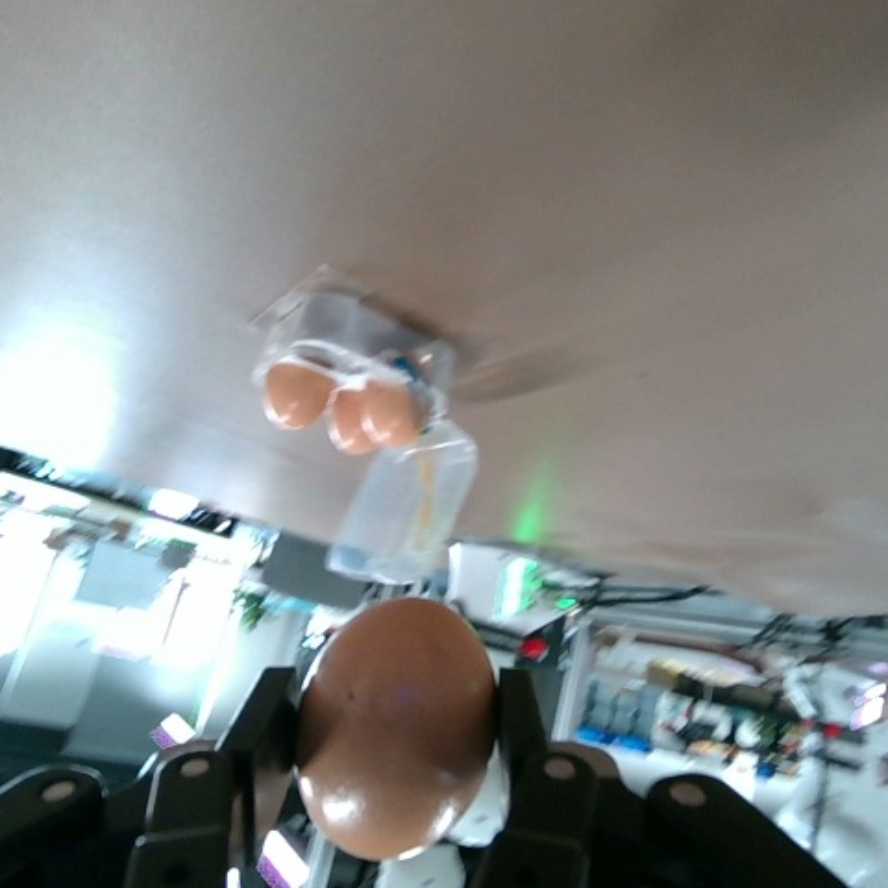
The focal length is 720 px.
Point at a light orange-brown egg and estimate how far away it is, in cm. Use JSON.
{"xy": [345, 420], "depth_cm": 44.0}
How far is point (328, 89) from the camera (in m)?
0.238
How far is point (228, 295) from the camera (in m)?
0.428
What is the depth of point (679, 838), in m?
0.099
